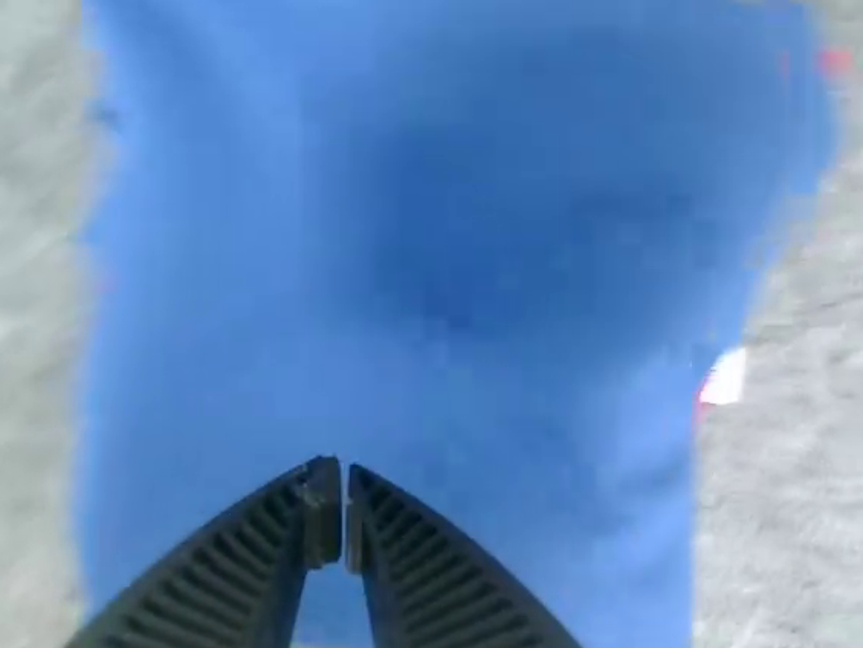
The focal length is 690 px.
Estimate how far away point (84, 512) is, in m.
0.19
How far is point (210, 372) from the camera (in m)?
0.18
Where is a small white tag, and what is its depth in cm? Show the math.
Pixel: (726, 381)
Edges: (719, 404), (728, 352)
Apparent size = √((728 - 719)² + (404 - 352)²) = 53 px
Actual size ≈ 1.5 cm
Distance = focal length · actual size / apparent size = 690 · 1.5 / 53 = 19.5 cm
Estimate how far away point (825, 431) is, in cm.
20.0
